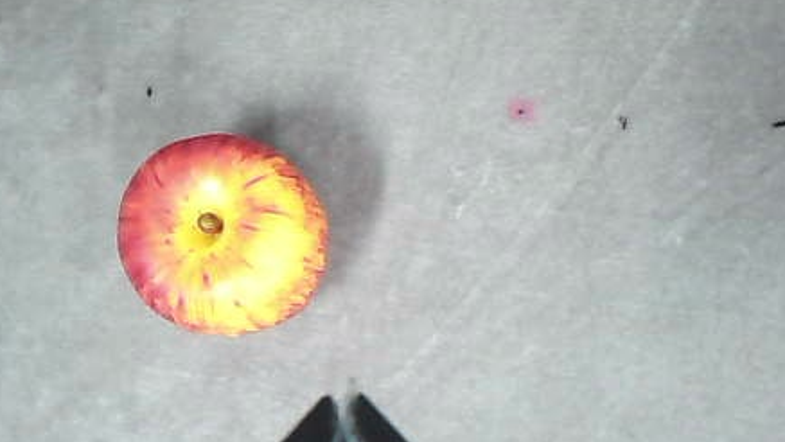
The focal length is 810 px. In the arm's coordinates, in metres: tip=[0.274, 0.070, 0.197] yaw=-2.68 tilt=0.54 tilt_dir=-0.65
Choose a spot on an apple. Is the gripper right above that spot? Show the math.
Apple: pixel (221, 225)
Where the gripper would land: (467, 379)
Error right in the picture ≈ -0.080 m
Error up in the picture ≈ 0.053 m
Picture right, in the arm's axes = (cos(yaw), sin(yaw)) = (cos(-2.68), sin(-2.68)) = (-0.895, -0.445)
Picture up, in the arm's axes = (-sin(yaw), cos(yaw)) = (0.445, -0.895)
Move = error right × picture right + error up × picture up = -0.080 × (-0.895, -0.445) + 0.053 × (0.445, -0.895) = (0.095, -0.012) m
Goal = tip + move = (0.274, 0.070) + (0.095, -0.012) = (0.369, 0.058) m
Length of the move = √(0.095² + (-0.012)²) = 0.096 m
Lined up (within 0.02 m)? 0.096 ≥ 0.02, so no
